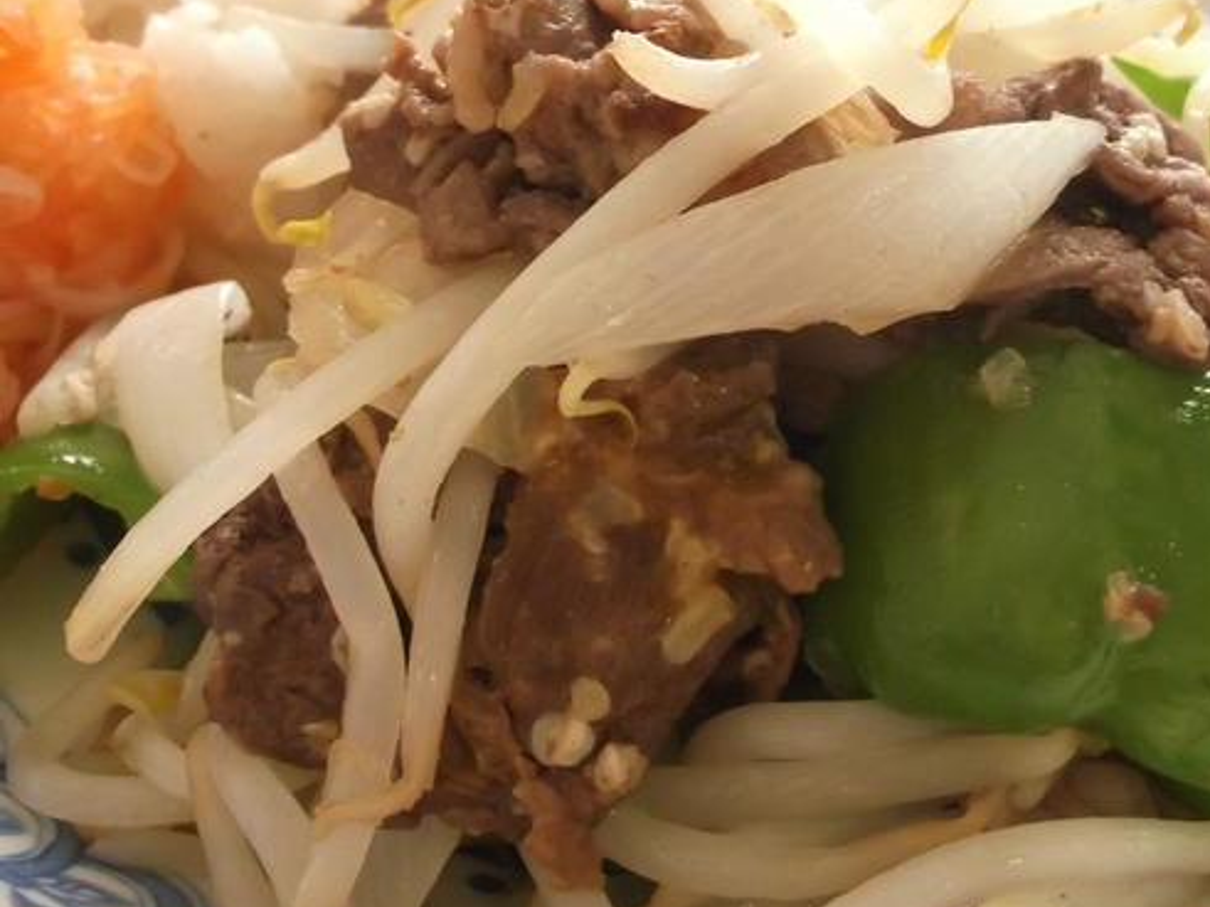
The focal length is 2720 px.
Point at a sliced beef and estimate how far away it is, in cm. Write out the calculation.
Position in the image: (563, 600)
Edge pixels: (237, 733), (819, 496)
Span in the image = √((819 − 237)² + (733 − 496)²) = 628 px
Physical span ≈ 4.6 cm
Depth = focal length × physical span ÷ span in the image = 2720 × 4.6 ÷ 628 = 19.9 cm
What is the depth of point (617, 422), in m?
0.20
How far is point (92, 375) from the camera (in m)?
0.23
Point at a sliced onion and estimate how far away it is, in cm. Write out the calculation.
Position in the image: (752, 274)
Edge pixels: (393, 437), (1097, 126)
Span in the image = √((1097 − 393)² + (437 − 126)²) = 770 px
Physical span ≈ 5.6 cm
Depth = focal length × physical span ÷ span in the image = 2720 × 5.6 ÷ 770 = 19.8 cm
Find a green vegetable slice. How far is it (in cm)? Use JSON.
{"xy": [1097, 560], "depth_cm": 19.8}
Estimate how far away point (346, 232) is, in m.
0.22
